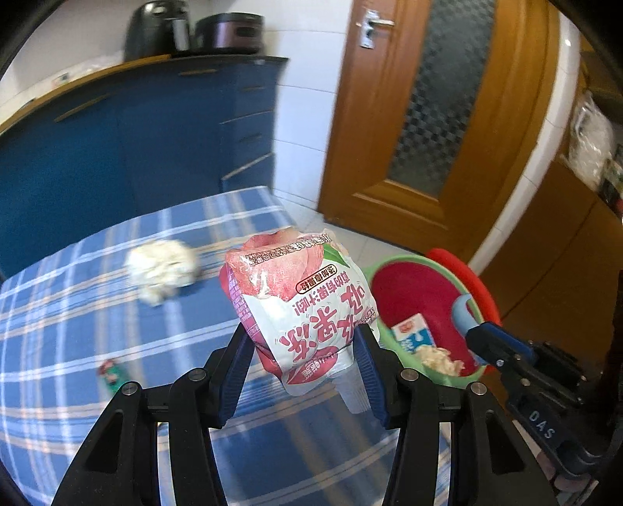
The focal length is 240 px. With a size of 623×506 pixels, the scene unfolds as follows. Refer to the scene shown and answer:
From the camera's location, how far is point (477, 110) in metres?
0.585

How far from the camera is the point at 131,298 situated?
20.2 cm

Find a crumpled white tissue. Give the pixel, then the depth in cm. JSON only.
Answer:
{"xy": [162, 269], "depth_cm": 19.0}

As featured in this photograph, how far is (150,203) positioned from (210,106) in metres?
0.381

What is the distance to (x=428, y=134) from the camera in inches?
29.60

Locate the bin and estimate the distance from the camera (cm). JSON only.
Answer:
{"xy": [409, 288], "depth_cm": 42.7}

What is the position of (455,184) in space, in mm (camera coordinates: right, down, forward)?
(631, -346, 828)

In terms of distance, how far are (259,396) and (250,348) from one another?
9.0 centimetres

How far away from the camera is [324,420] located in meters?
0.159

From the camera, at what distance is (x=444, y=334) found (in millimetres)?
402

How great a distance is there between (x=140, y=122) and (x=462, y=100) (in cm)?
106.4

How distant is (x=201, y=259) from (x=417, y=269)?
35.5 cm

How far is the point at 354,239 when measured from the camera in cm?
115.7

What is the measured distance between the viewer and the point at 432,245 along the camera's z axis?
3.492 feet

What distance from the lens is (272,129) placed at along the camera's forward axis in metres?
1.044

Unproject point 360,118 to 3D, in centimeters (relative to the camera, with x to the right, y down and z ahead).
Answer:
(21.5, -57.9, 79.6)

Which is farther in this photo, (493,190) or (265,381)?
(493,190)

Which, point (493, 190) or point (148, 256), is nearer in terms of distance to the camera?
point (148, 256)

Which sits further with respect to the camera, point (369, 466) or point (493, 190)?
point (493, 190)

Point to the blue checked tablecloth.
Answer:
[78,331]
